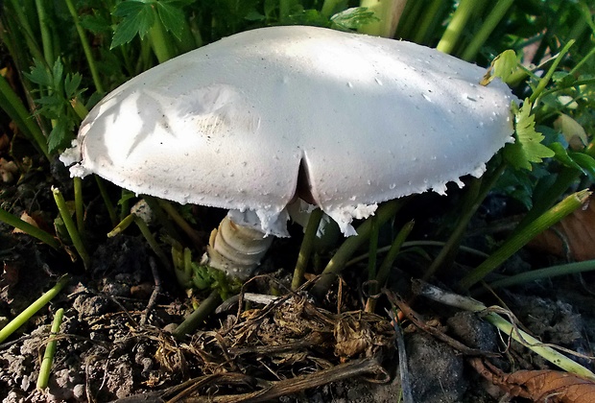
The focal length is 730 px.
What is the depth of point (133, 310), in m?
0.28
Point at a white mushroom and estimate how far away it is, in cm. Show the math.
Position in the image: (297, 126)
Edge pixels: (67, 153), (509, 114)
Size in the image = sqrt((509 - 67)^2 + (153 - 114)^2) = 444 px
Actual size: about 13.3 cm
Distance from the camera = focal length * actual size / size in the image = 730 * 13.3 / 444 = 21.9 cm
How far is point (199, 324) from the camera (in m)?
0.28
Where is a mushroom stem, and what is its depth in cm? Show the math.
Position in the image: (236, 248)
Edge pixels: (206, 248), (268, 248)
Size in the image = 268 - 206 = 62 px
Actual size: about 2.4 cm
Distance from the camera = focal length * actual size / size in the image = 730 * 2.4 / 62 = 28.3 cm
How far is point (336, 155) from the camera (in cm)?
21.2
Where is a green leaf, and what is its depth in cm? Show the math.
Position in the image: (526, 140)
Edge pixels: (526, 99), (527, 169)
Size in the image = sqrt((527 - 526)^2 + (169 - 99)^2) = 70 px
Actual size: about 2.3 cm
Distance from the camera = focal length * actual size / size in the image = 730 * 2.3 / 70 = 24.0 cm
